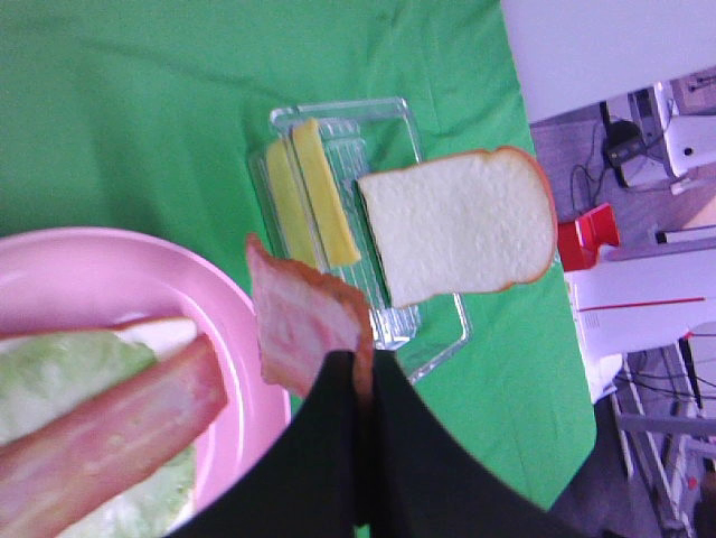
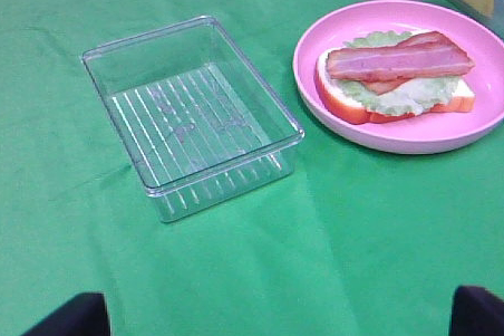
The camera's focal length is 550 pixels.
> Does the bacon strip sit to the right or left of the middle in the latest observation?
Right.
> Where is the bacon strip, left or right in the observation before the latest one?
Left.
